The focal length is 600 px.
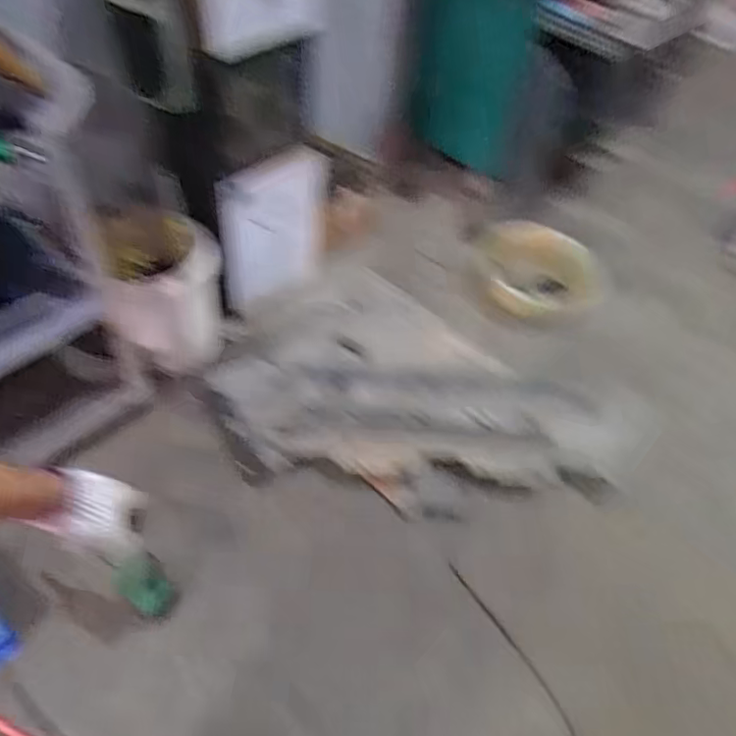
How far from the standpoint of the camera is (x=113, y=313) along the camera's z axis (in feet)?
5.234

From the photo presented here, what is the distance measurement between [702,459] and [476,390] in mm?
691

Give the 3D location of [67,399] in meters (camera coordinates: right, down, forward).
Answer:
(-0.798, 0.085, 1.595)

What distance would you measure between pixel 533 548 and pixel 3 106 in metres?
1.728

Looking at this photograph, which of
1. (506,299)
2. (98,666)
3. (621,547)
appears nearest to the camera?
(98,666)

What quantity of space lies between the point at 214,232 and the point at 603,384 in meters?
1.223

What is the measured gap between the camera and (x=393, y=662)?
1424 millimetres

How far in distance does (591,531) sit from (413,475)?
614 mm

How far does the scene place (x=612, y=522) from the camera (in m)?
1.758

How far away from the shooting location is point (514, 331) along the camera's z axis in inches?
76.98

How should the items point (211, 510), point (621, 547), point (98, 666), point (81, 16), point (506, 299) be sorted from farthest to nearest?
point (506, 299), point (621, 547), point (211, 510), point (98, 666), point (81, 16)

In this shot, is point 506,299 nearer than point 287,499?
No

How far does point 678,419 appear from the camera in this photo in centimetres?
179.2

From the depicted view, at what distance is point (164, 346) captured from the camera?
1.676 meters

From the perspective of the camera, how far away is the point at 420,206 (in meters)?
2.190

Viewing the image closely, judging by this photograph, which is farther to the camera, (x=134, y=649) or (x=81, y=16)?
(x=134, y=649)

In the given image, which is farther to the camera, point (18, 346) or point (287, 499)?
point (287, 499)

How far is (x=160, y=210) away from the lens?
1.558 meters

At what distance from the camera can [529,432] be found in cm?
168.1

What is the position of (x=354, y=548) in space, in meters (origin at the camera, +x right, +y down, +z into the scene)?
(-0.034, 0.462, 1.542)

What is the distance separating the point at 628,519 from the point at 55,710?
4.944 ft

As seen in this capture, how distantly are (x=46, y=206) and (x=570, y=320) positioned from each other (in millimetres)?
1540

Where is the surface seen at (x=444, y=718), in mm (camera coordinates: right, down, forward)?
(170, 784, 1344)
